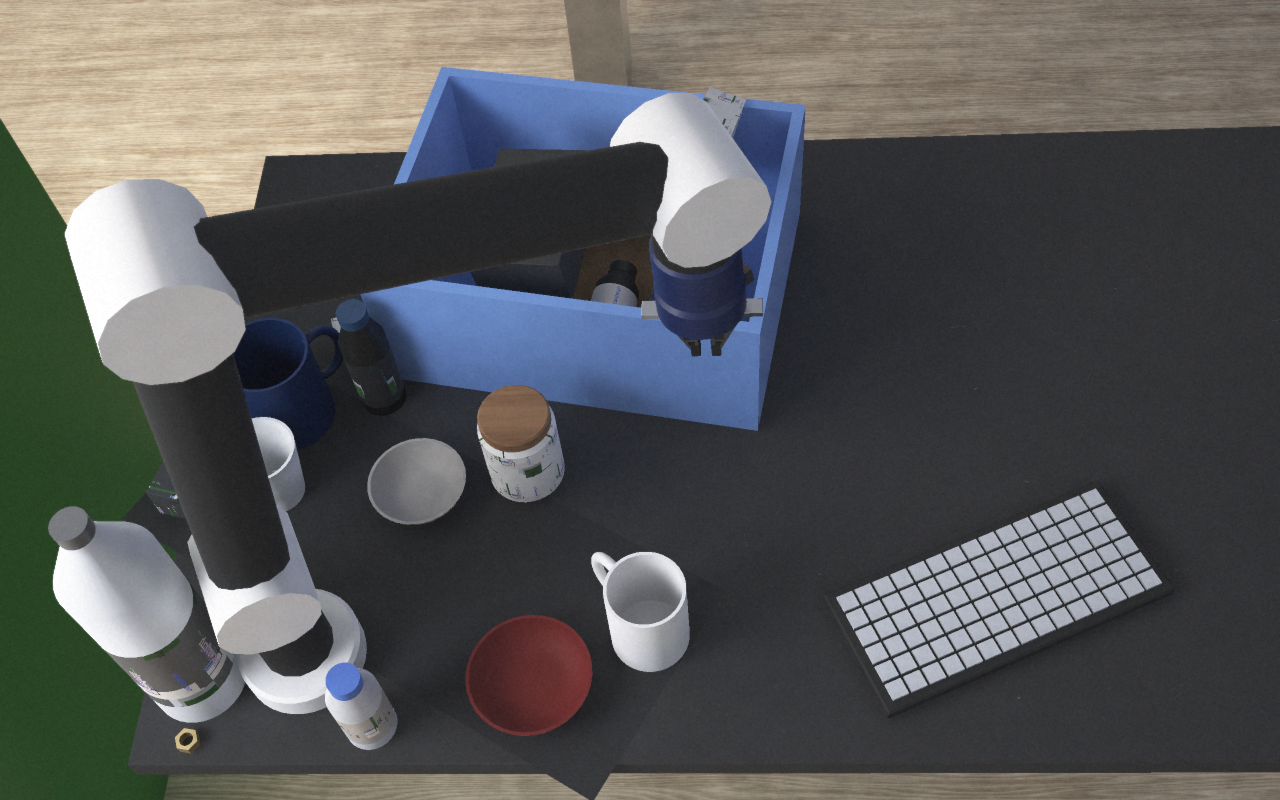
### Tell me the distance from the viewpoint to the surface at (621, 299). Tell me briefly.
Seen from the camera, the surface at (621, 299) lies at a depth of 1.4 metres.

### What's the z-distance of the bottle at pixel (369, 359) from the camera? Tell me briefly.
Along the camera's viewing axis, the bottle at pixel (369, 359) is 1.4 metres out.

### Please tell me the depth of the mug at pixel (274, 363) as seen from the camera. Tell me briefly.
From the lens, the mug at pixel (274, 363) is about 1.5 metres away.

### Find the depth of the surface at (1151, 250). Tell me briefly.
The surface at (1151, 250) appears at a camera distance of 1.5 metres.

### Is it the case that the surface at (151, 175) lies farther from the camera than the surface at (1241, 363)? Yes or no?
Yes

